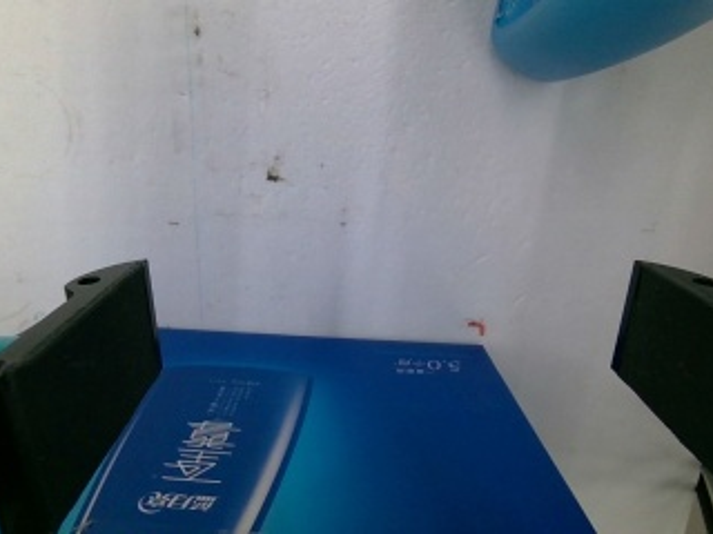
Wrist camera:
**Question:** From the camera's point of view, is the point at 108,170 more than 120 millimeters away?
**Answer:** yes

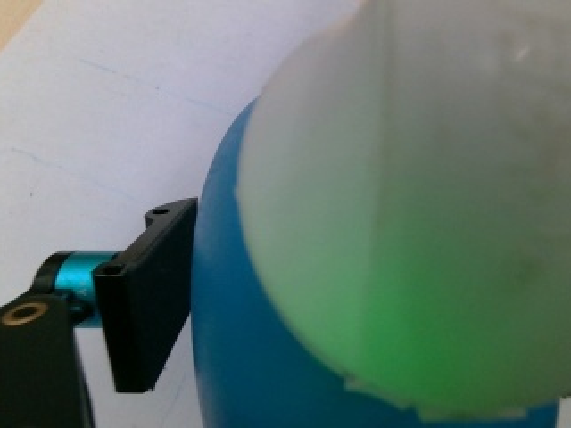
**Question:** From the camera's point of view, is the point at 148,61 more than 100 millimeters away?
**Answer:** yes

